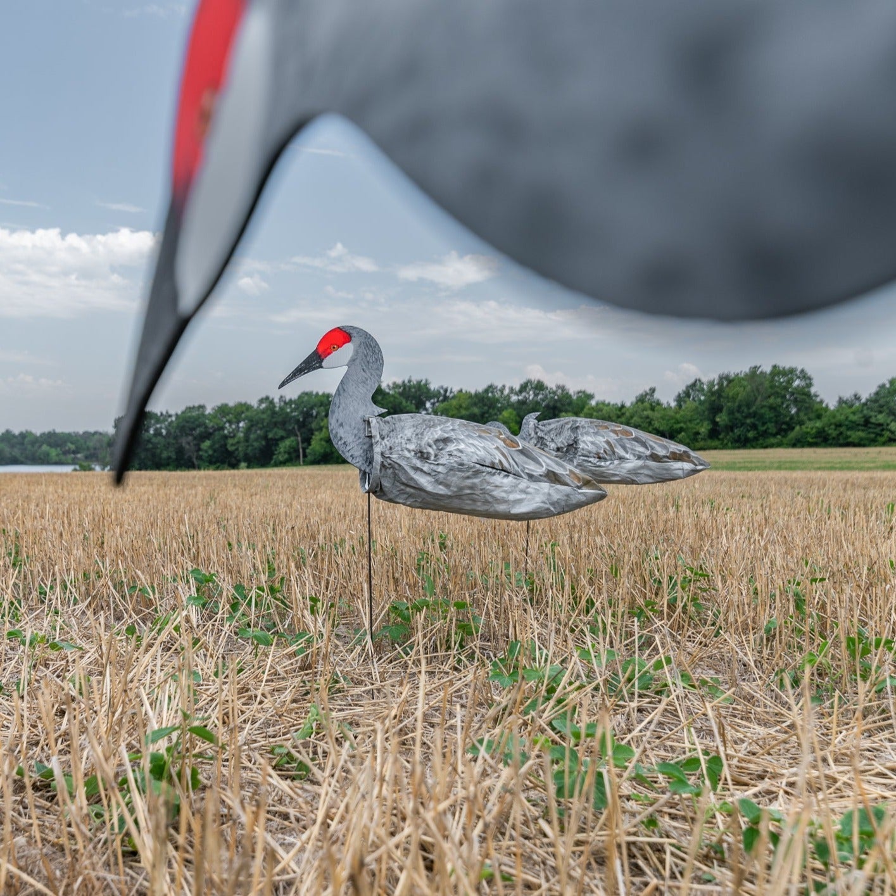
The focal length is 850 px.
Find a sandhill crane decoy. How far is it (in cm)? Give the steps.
Pixel: (436, 450)
Edge pixels: (291, 375), (568, 511)
Span in pixels = sqrt((568 - 291)^2 + (511 - 375)^2) = 309 px
Real span: about 81.6 cm
Distance = focal length * real span / span in pixels = 850 * 81.6 / 309 = 224.5 cm
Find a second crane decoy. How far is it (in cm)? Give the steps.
Pixel: (611, 451)
Edge pixels: (520, 429), (706, 468)
Span in pixels = sqrt((706 - 520)^2 + (468 - 429)^2) = 190 px
Real span: about 73.3 cm
Distance = focal length * real span / span in pixels = 850 * 73.3 / 190 = 327.9 cm
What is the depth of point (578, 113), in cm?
93.8
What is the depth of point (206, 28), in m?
1.067
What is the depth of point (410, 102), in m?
0.986
